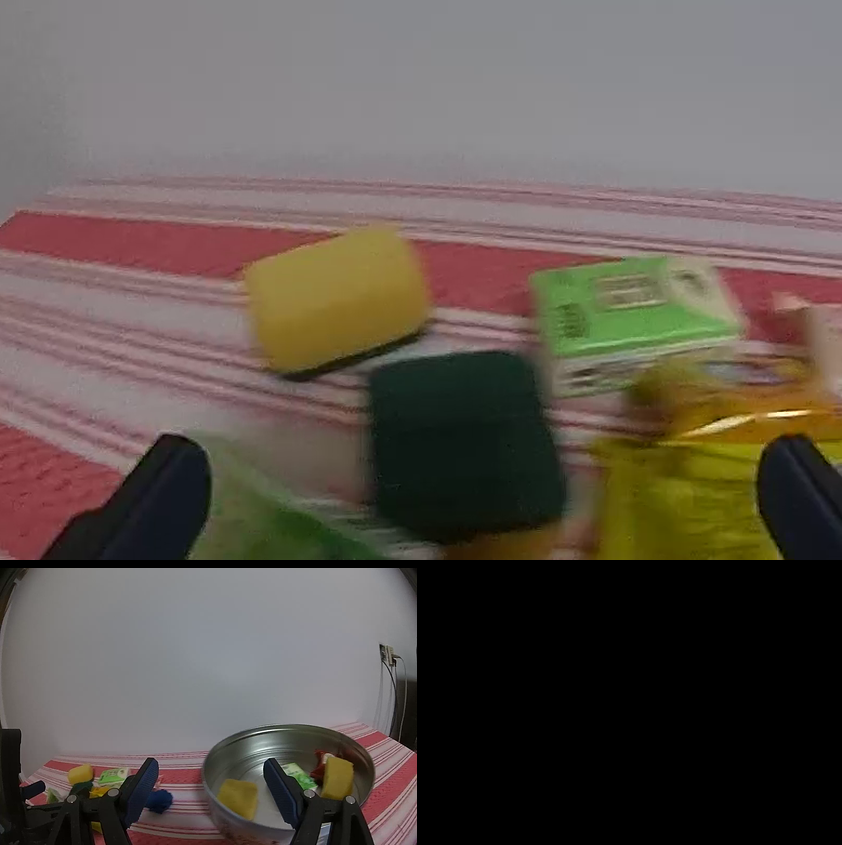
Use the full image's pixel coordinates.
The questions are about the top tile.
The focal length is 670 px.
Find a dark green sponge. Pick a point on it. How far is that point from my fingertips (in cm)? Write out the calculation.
Where the fingertips would meet: pixel (486, 415), depth ≈ 13.1 cm
Dark green sponge: pixel (464, 444), depth ≈ 17.9 cm
Ahead = object depth - fingertip depth = 17.9 - 13.1 = 4.8 cm
Right of the fingertips ≈ -0.6 cm
Down from the fingertips ≈ 2.1 cm
Straight-line distance = sqrt(ahead^2 + right^2 + down^2) = sqrt(4.8^2 + (-0.6)^2 + 2.1^2) = 5.3 cm
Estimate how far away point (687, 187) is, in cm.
36.0
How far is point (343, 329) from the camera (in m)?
0.243
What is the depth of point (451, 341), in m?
0.263
